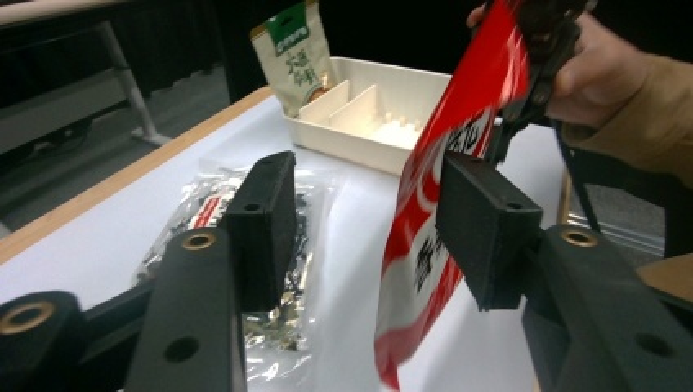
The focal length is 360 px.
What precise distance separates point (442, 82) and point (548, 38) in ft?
0.82

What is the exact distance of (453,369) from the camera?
274mm

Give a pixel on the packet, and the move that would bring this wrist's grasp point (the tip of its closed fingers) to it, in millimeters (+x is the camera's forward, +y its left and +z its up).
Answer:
(417, 224), offset (54, -28, -17)

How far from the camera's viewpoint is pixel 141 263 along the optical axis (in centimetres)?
34.5

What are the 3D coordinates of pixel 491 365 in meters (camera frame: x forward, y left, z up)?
(0.276, -0.113, -0.132)

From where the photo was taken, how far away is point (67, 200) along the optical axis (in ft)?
4.99

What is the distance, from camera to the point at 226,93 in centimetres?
233.4

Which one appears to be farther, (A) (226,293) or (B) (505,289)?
(B) (505,289)

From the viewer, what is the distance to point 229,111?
0.68 meters

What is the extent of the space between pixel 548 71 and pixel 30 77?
222.7cm

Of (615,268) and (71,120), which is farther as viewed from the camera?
(71,120)

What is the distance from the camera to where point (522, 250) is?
7.9cm

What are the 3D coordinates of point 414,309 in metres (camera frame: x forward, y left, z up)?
(0.187, -0.036, -0.060)

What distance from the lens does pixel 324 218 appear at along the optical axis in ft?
1.34

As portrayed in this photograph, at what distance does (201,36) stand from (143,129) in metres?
1.06

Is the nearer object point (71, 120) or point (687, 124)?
point (687, 124)

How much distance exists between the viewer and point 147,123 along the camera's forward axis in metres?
1.79

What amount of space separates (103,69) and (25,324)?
2419 mm
